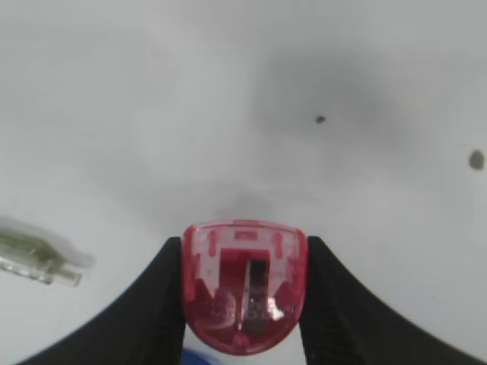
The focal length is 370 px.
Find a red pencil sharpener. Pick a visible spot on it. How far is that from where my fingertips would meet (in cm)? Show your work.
Where the fingertips would meet: at (241, 246), depth: about 12.1 cm
Red pencil sharpener: at (243, 286), depth: about 10.3 cm
Forward = object depth - fingertip depth = 10.3 - 12.1 = -1.8 cm
Right of the fingertips: about 0.1 cm
Down from the fingertips: about 0.7 cm
Total distance = sqrt(forward^2 + right^2 + down^2) = sqrt((-1.8)^2 + 0.1^2 + 0.7^2) = 1.9 cm
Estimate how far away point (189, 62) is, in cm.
13.1
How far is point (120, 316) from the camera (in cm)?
7.5
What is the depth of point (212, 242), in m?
0.102
